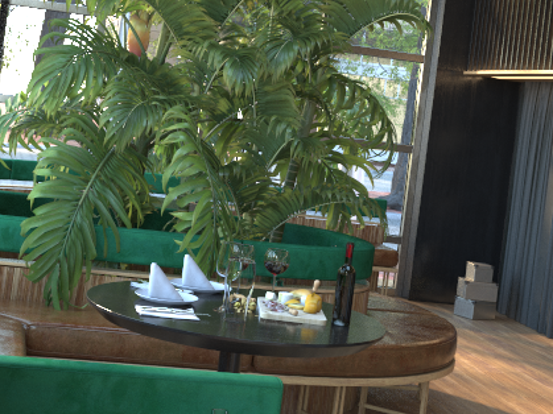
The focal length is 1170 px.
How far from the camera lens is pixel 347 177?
7.14 meters

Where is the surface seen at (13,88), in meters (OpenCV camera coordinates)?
(-2.18, -0.98, 9.67)

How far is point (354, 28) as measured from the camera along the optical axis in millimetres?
6437

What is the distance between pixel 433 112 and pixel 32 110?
14.4 feet

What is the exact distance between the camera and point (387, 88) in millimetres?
10392

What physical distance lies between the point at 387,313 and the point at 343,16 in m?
1.65

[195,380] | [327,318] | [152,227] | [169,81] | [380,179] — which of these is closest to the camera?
[195,380]

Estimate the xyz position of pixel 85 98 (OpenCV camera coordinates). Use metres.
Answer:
(-0.92, -0.53, 5.63)

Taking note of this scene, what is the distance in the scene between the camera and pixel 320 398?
6027 mm

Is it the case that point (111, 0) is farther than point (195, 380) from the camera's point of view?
Yes

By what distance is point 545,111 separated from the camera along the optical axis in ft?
32.3

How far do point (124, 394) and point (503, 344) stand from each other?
6.37m

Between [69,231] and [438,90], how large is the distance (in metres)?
5.51

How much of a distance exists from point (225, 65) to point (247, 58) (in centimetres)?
50

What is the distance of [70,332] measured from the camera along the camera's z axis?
5125 millimetres

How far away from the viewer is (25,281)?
18.2 feet

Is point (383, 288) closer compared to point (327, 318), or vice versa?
point (327, 318)

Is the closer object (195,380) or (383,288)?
(195,380)

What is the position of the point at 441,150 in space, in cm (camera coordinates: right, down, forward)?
(145, -50, 1032)

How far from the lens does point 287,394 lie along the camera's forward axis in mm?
5926

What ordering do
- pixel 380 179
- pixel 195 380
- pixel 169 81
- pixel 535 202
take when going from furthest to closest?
pixel 380 179
pixel 535 202
pixel 169 81
pixel 195 380

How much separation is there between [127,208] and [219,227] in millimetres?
1002

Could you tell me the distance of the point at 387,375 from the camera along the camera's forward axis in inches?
221
